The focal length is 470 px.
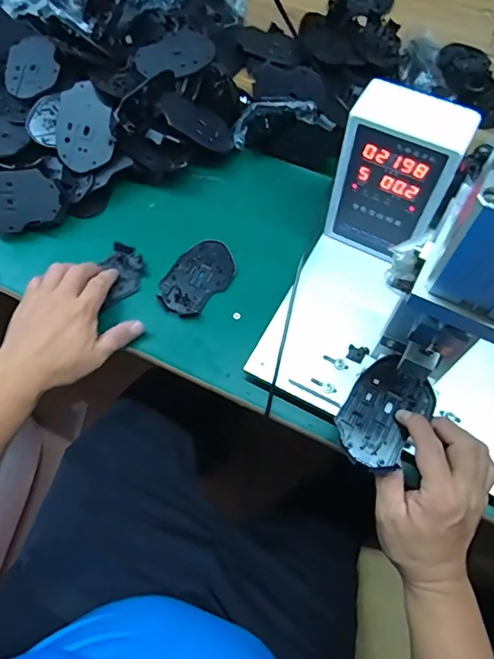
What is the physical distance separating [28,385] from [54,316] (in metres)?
0.08

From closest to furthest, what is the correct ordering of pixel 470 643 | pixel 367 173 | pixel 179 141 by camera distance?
pixel 470 643 → pixel 367 173 → pixel 179 141

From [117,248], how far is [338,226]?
0.28 metres

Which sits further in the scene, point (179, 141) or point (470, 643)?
point (179, 141)

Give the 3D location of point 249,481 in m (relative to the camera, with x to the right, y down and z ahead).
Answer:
(0.005, 0.337, 1.042)

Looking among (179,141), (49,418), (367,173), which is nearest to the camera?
(367,173)

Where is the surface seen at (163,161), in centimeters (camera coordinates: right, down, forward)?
(-11.4, -22.8, 64.2)

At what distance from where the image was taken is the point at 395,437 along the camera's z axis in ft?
1.43

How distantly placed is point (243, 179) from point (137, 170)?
0.15 m

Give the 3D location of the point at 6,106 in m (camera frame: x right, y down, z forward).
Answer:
(-0.341, -0.316, 0.668)

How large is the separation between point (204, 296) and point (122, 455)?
245 mm

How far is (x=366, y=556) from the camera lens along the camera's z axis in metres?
0.75

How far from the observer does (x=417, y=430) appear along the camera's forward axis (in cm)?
42.3

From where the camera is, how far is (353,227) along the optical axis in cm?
54.8

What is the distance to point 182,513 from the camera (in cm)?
61.3

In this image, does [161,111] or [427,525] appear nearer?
[427,525]

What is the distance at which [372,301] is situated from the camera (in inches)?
22.31

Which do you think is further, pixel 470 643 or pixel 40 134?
pixel 40 134

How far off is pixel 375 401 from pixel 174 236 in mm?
337

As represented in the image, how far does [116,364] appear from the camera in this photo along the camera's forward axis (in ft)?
4.25

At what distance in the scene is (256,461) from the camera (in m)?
1.04

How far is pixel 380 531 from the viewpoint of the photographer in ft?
1.41

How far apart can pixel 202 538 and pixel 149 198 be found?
455 mm
